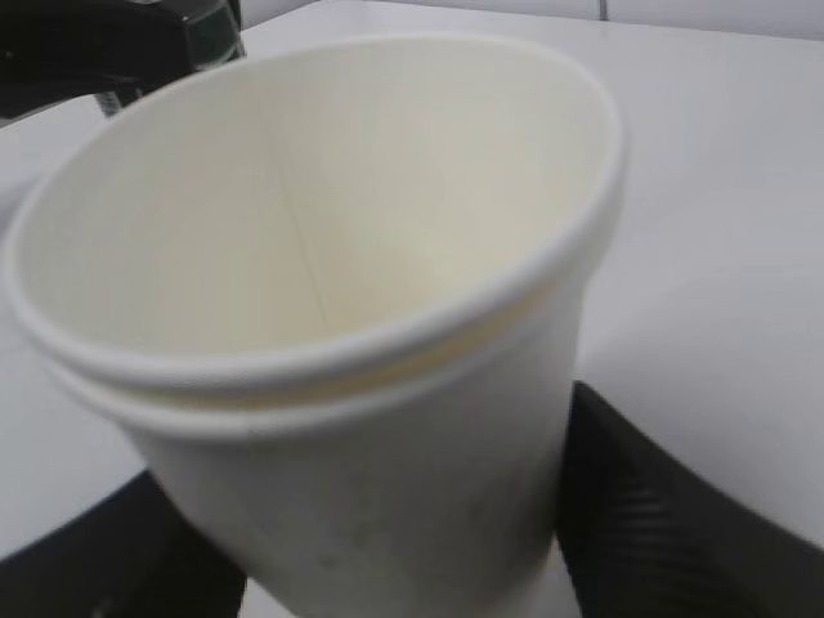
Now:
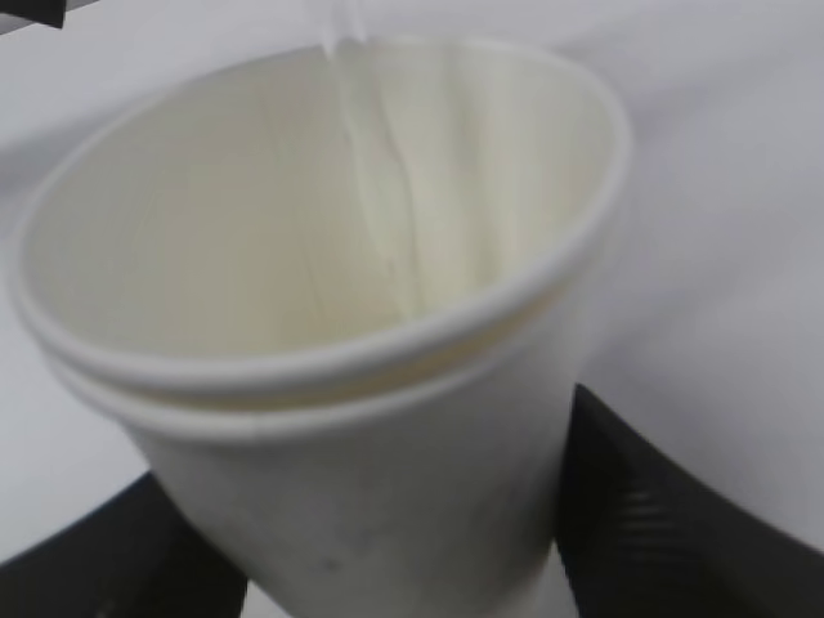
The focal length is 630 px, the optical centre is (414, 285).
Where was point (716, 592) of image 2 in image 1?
on the gripper
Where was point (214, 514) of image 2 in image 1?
on the gripper
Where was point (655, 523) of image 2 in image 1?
on the gripper
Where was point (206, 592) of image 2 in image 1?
on the gripper
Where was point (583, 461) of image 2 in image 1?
on the gripper
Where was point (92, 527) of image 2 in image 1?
on the gripper
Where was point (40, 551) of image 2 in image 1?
on the gripper
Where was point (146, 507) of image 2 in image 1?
on the gripper
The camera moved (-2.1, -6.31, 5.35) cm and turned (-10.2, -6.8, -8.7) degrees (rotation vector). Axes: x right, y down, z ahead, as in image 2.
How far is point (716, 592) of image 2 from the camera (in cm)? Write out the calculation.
Same point in image 1: it moves with the camera, so can't triangulate
Depth ≈ 6.0 cm
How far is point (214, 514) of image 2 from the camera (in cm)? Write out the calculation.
Same point in image 1: it moves with the camera, so can't triangulate
Depth ≈ 8.4 cm
